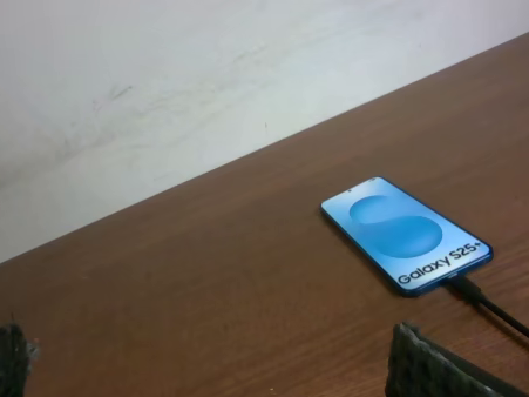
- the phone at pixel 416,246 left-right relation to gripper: Right.
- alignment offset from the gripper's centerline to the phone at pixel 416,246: Right 168 mm; down 92 mm.
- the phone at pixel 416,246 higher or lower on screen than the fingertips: Higher.
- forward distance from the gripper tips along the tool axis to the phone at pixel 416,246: 201 mm.
